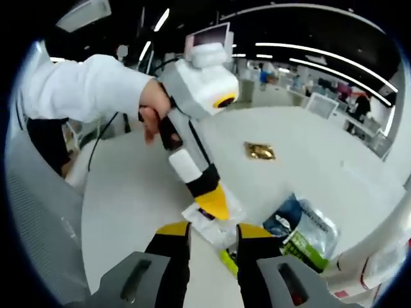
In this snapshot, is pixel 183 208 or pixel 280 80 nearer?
pixel 183 208

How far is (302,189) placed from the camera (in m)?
0.204

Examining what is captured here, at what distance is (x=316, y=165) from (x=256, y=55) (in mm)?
4528

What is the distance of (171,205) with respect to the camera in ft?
0.574

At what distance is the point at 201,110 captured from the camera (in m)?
0.135

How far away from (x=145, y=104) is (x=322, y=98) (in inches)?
68.38

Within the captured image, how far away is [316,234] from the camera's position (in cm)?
12.8

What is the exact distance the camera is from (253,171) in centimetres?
23.8

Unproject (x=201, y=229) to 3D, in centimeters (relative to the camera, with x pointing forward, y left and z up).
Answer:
(14.9, 1.5, -8.3)

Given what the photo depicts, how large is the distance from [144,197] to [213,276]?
0.473 feet

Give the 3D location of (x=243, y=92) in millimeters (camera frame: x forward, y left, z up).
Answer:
(3040, -738, 1707)

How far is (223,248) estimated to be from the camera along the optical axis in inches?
5.13

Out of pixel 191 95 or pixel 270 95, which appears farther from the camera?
pixel 270 95

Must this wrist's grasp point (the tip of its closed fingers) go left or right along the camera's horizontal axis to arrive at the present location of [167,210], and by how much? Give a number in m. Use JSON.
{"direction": "left", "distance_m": 0.073}

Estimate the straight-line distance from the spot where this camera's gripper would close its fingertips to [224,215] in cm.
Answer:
1.7

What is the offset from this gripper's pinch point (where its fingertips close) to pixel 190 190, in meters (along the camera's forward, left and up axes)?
(0.004, 0.034, 0.025)

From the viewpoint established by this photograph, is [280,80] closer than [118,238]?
No

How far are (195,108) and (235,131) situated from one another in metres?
0.256

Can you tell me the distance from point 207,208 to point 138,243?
9.8 cm

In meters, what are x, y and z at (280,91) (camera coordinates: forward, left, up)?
(2.016, -1.204, 1.245)

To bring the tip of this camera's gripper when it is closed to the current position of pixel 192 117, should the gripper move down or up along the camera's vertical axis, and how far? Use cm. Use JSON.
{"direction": "up", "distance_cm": 10.3}

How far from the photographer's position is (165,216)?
0.160 metres

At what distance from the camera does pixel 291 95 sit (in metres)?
1.968

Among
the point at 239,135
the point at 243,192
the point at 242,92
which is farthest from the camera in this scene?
the point at 242,92

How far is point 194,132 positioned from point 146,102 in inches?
2.73

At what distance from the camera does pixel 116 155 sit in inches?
10.30

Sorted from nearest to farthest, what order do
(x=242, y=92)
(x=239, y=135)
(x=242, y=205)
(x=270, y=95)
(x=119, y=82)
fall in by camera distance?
1. (x=119, y=82)
2. (x=242, y=205)
3. (x=239, y=135)
4. (x=270, y=95)
5. (x=242, y=92)
